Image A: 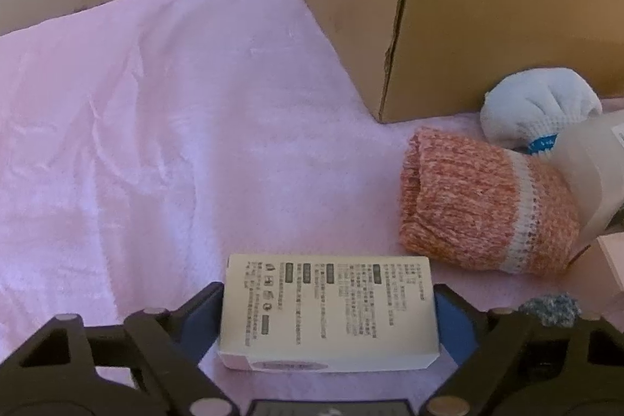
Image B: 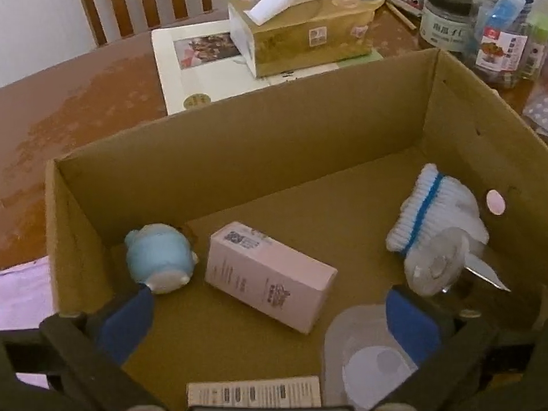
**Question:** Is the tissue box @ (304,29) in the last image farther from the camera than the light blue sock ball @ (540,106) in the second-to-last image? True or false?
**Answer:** true

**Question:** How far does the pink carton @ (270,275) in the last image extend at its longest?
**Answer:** 0.076 meters

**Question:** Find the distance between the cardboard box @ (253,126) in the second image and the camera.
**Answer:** 0.268 meters

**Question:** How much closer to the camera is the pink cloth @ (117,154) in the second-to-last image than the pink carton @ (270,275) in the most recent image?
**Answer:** 0.054 meters

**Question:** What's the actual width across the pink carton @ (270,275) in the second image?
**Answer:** 0.044 meters

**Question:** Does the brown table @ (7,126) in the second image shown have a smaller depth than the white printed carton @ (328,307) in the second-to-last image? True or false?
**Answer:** false

